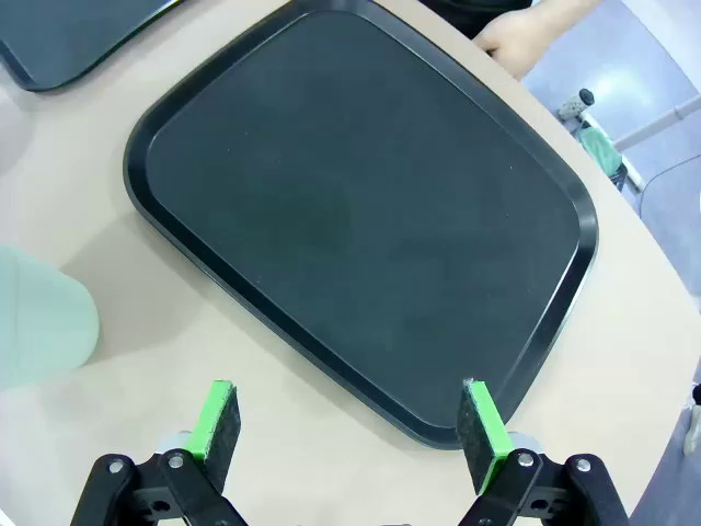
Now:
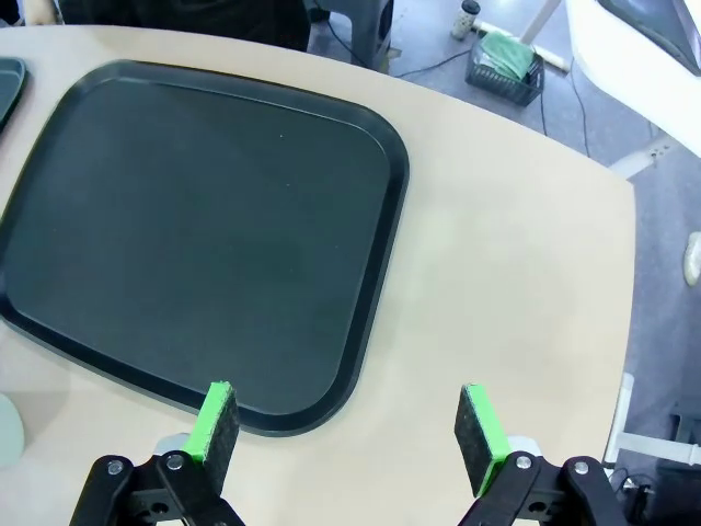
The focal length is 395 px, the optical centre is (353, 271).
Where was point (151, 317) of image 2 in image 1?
[342, 276]
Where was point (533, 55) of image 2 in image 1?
[620, 164]
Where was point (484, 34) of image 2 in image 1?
[587, 126]
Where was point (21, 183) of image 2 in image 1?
[218, 57]
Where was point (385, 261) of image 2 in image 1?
[563, 316]
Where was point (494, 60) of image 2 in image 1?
[587, 154]
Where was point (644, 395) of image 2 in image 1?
hidden
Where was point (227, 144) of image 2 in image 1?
[464, 144]
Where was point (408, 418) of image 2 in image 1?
hidden
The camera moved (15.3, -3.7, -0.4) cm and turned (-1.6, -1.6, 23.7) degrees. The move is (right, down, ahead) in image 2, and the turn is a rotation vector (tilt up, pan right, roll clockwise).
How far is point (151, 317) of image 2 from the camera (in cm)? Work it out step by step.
Match in image 1: (342, 276)
Lens distortion: too large to triangulate
Depth ≈ 27.0 cm
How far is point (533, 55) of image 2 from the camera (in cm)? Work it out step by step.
Match in image 1: (620, 164)
Lens distortion: too large to triangulate
Depth ≈ 135.1 cm
